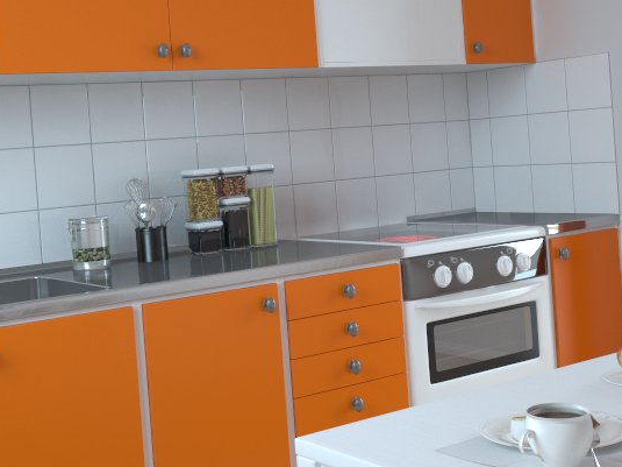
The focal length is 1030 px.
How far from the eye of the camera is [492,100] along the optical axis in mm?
3967

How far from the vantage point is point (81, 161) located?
311cm

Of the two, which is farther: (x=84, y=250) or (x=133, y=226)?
(x=133, y=226)

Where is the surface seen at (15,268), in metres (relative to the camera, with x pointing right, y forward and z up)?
(-0.87, 2.99, -0.10)

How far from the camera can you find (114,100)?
317cm

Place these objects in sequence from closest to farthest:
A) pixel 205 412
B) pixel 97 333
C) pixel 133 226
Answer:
pixel 97 333 < pixel 205 412 < pixel 133 226

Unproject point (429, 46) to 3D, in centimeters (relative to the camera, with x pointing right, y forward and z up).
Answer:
(40, 348, 63)

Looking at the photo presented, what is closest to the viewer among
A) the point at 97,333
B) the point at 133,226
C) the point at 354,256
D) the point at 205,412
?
the point at 97,333

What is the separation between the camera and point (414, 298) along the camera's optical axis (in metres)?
3.02

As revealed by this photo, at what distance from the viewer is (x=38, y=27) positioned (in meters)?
2.64

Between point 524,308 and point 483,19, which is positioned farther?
point 483,19

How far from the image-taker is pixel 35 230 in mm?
3028

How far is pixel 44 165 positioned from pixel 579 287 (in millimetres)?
1768

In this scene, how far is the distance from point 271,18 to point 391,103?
2.90 ft

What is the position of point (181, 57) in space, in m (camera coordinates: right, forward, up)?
(-0.37, 2.90, 0.50)

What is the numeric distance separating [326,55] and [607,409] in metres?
1.94

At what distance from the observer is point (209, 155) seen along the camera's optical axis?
11.1ft

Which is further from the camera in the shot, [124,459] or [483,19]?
[483,19]

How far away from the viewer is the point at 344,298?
287 centimetres

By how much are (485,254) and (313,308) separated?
0.66 m

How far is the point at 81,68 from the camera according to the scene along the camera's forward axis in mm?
2718

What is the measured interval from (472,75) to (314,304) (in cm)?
159

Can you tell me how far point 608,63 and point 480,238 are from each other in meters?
0.84
